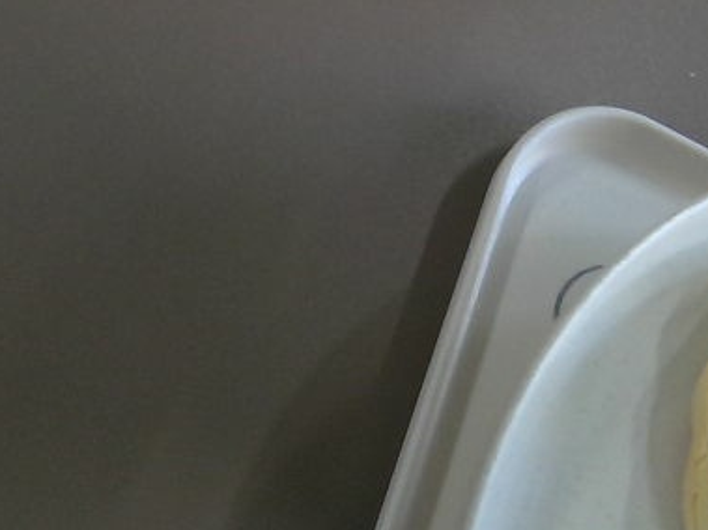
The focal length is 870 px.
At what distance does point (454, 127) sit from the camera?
0.744ft

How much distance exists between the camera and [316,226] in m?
0.211

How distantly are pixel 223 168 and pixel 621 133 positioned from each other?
10.7 centimetres

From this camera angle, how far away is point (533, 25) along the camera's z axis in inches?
9.46

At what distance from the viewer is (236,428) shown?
0.196 meters

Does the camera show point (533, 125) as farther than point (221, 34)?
Yes

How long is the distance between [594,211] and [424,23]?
68mm

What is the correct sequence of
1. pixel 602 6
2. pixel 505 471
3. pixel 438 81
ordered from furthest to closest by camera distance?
1. pixel 602 6
2. pixel 438 81
3. pixel 505 471

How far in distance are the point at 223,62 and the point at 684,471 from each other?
0.141 meters

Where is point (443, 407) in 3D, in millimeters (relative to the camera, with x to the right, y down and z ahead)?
(21, 33, 204)

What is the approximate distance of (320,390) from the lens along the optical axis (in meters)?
0.203

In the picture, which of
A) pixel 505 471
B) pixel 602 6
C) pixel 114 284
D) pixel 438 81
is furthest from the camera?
pixel 602 6

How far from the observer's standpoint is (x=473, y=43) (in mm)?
233

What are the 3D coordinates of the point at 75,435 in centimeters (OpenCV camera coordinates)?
(-5.9, 3.6, 18.7)

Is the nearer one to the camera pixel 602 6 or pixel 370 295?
pixel 370 295

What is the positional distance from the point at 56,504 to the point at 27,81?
9.3 centimetres

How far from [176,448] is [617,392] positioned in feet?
0.312

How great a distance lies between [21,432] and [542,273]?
12.7 cm

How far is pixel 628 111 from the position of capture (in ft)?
0.764

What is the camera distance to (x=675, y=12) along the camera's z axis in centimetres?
25.6

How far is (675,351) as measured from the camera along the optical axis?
18.7 centimetres

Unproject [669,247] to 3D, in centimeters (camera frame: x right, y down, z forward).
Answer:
(6.7, -0.4, 18.4)

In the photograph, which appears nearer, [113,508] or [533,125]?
[113,508]
